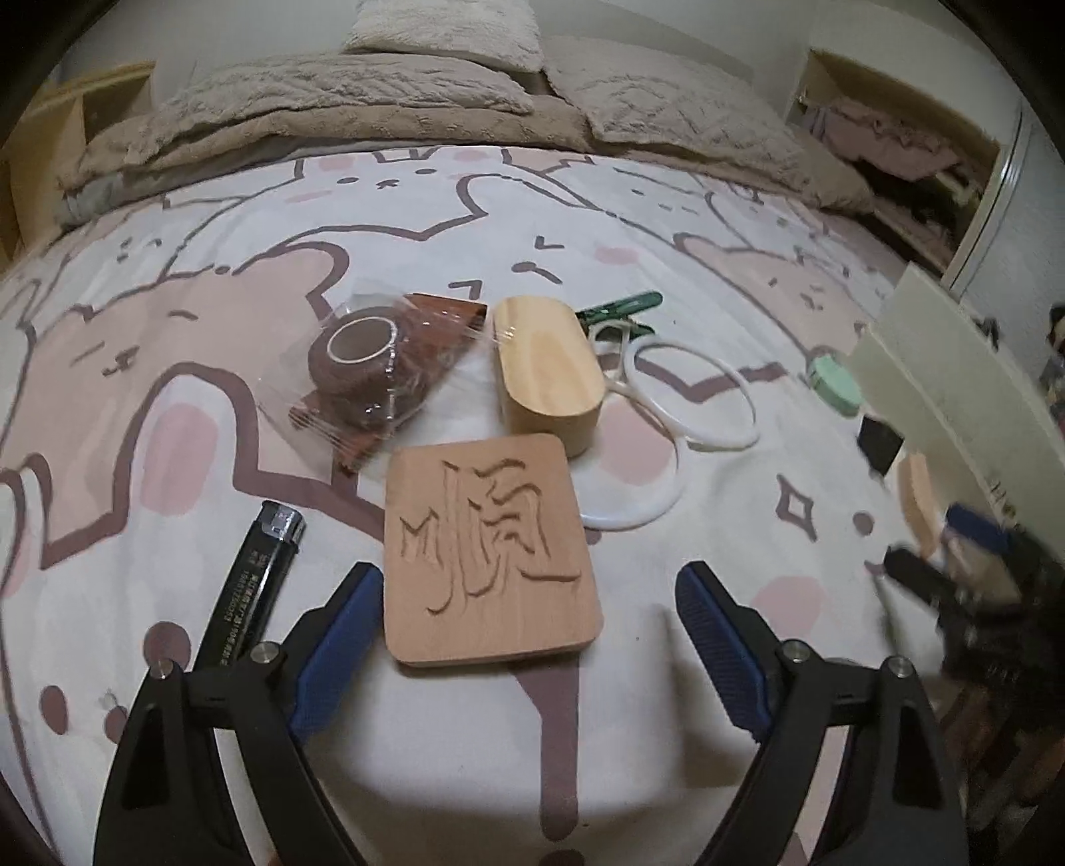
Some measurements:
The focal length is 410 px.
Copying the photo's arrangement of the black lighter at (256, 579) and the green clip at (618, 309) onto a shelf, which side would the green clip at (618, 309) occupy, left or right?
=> right
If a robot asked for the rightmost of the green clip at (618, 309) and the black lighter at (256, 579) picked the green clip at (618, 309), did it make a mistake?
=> no
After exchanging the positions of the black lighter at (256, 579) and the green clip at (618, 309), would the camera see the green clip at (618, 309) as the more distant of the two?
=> no
